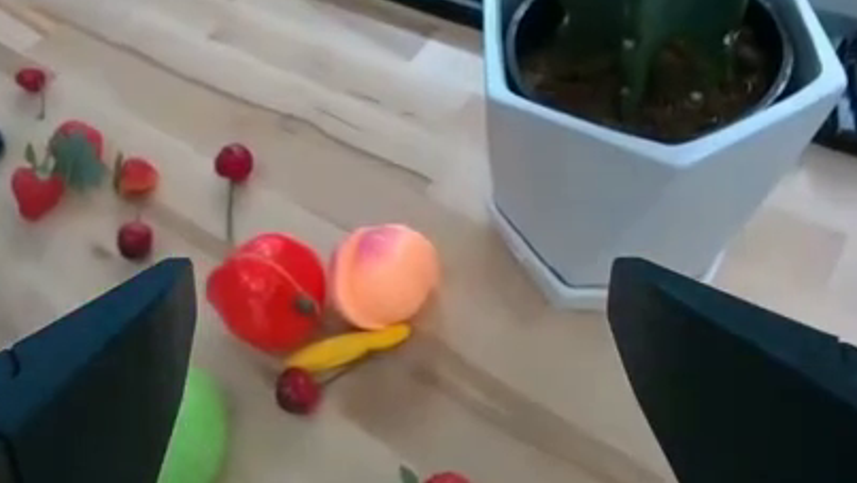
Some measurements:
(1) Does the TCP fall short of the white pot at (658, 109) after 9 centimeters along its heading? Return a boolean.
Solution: True
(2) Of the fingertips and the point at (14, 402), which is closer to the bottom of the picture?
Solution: The point at (14, 402)
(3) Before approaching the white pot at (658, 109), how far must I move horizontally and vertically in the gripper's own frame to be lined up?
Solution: Right by 11.0 centimeters, down by 2.0 centimeters
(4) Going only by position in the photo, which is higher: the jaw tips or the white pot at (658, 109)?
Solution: The white pot at (658, 109)
